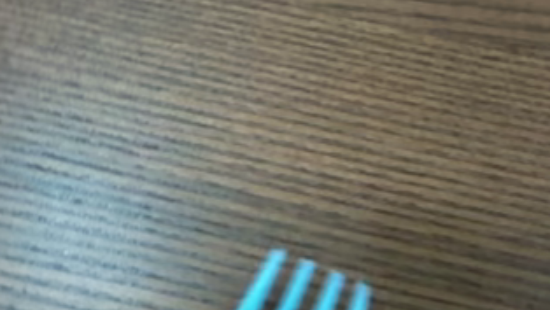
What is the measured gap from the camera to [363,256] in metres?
0.108

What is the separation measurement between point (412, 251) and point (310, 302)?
0.022m

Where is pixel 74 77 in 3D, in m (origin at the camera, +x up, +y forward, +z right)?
(0.016, 0.117, -0.041)

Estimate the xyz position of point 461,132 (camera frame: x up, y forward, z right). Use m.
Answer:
(0.004, 0.115, 0.037)

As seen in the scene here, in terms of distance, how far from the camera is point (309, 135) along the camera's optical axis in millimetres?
115

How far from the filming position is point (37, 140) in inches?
4.46

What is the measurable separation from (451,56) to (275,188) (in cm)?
4.5

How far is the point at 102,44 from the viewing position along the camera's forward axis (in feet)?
0.390

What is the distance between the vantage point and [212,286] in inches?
4.18

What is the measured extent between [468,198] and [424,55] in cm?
3.1

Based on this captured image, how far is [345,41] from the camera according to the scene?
0.394 feet

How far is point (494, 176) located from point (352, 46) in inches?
1.52

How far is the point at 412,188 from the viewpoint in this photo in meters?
0.112

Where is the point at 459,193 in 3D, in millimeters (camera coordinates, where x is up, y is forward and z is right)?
(-8, 112, 36)

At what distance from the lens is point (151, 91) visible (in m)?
0.116

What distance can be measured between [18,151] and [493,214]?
0.311 feet

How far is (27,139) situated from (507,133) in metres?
0.096

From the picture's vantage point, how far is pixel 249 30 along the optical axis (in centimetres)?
12.0
